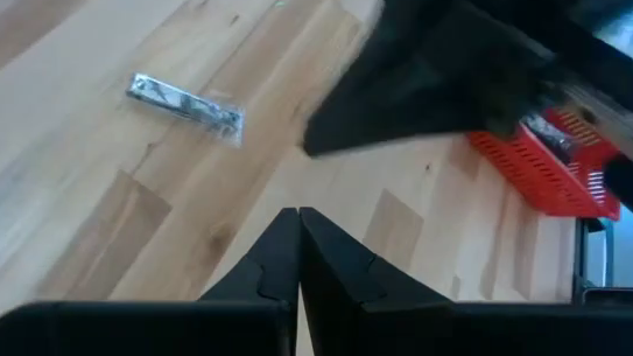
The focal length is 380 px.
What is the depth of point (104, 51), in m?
0.255
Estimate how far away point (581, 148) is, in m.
0.411
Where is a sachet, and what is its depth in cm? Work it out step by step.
Location: (185, 107)
Edges: (132, 78), (242, 129)
Size in pixels = sqrt((242 - 132)^2 + (129 - 78)^2) = 121 px
True size: about 8.3 cm
Depth = focal length * true size / size in pixels = 380 * 8.3 / 121 = 26.1 cm
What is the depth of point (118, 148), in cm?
23.7
